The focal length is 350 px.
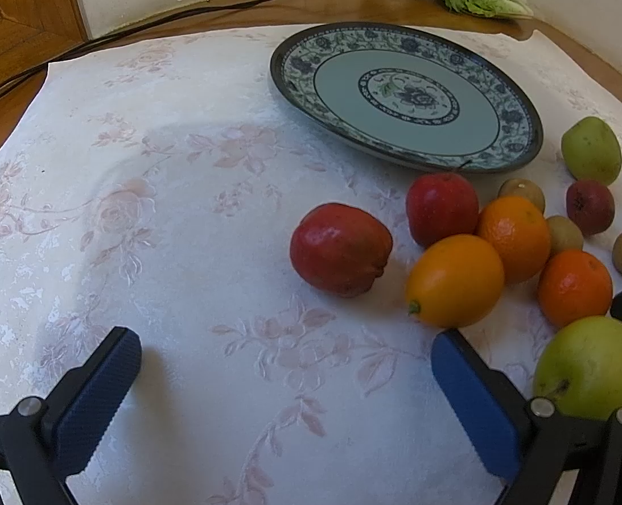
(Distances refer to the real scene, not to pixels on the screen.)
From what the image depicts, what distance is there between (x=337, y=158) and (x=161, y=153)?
0.091 m

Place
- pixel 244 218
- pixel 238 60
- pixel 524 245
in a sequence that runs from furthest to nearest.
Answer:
1. pixel 238 60
2. pixel 244 218
3. pixel 524 245

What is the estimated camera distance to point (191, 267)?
0.129m

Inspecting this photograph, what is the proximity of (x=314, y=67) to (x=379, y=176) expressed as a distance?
10.2 cm

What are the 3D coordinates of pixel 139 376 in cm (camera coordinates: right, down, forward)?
(-5.8, 4.3, 10.3)

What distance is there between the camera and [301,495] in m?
0.087

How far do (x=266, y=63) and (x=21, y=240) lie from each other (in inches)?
7.93

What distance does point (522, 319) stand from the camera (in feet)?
0.405

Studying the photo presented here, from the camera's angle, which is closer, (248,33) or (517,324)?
(517,324)

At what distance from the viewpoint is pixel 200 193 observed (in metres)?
0.151

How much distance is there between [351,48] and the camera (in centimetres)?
22.9

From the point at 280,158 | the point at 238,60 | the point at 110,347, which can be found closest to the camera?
the point at 110,347

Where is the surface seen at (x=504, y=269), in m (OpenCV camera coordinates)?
(0.074, 0.007, 0.119)

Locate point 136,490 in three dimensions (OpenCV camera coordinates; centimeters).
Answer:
(-5.3, 7.7, 8.1)

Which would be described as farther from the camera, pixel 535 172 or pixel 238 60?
pixel 238 60

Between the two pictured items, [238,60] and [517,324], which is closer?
[517,324]

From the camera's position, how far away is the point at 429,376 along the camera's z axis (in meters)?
0.111

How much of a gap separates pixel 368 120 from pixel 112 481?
0.662 feet

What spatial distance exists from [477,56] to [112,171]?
26.9 centimetres

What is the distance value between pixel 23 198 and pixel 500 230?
0.763ft

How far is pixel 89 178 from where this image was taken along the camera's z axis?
0.154 meters

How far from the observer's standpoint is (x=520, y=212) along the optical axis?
115 millimetres

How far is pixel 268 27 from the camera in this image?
0.279 m
